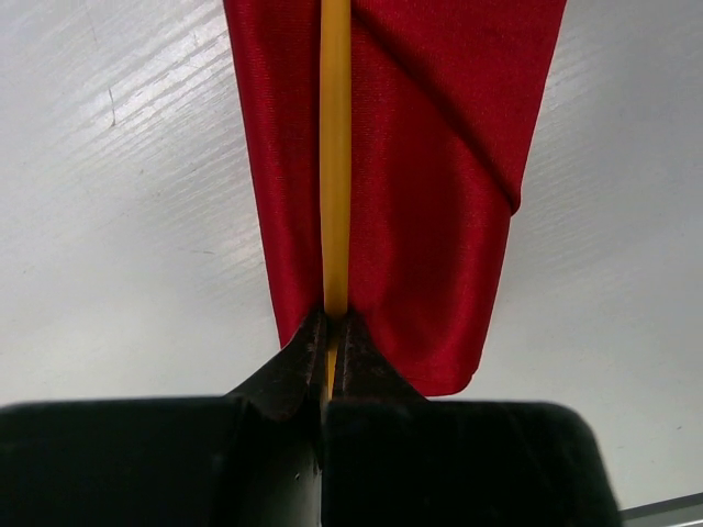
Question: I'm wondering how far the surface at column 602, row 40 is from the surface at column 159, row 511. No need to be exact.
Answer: About 15 cm

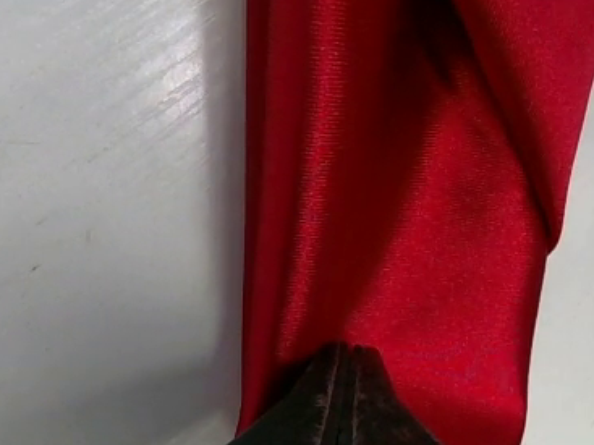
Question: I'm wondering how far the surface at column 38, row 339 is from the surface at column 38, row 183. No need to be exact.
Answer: About 3 cm

